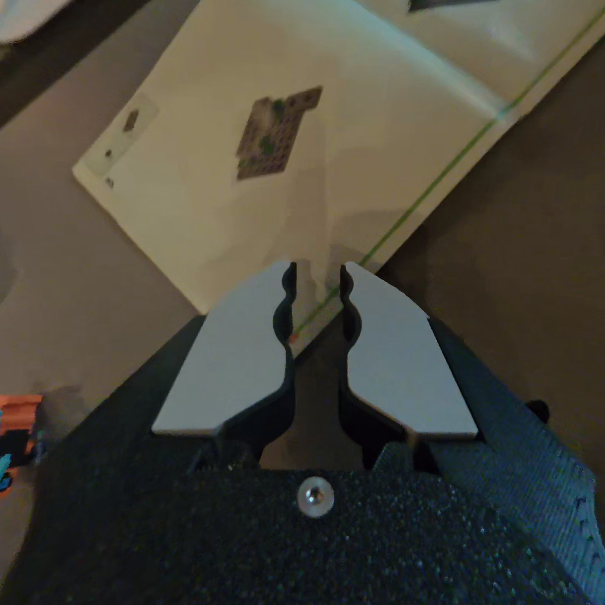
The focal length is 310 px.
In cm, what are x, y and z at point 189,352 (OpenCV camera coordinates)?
(-2.9, 1.3, 8.3)

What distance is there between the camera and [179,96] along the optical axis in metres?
0.176

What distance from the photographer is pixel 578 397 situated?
13.2 cm

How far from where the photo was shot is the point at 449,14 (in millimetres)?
163

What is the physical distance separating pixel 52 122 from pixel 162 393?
0.225 m

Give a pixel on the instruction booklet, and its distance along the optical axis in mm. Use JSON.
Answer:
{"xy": [272, 88], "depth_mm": 159}

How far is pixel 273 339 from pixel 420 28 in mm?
201

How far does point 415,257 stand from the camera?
0.499ft

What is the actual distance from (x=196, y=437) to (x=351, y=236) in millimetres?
116

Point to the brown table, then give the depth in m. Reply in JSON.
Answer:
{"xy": [528, 237], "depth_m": 0.144}

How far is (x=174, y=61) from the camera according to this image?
0.601 ft

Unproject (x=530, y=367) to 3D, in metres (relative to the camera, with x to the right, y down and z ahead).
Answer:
(0.106, 0.030, 0.137)

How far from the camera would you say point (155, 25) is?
7.84 inches

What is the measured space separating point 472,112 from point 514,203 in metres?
0.050

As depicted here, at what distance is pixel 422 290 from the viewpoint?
149mm

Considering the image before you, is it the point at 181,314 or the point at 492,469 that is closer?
the point at 492,469

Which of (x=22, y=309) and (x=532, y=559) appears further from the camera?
(x=22, y=309)

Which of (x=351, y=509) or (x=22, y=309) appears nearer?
(x=351, y=509)

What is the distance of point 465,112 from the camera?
13.7 centimetres
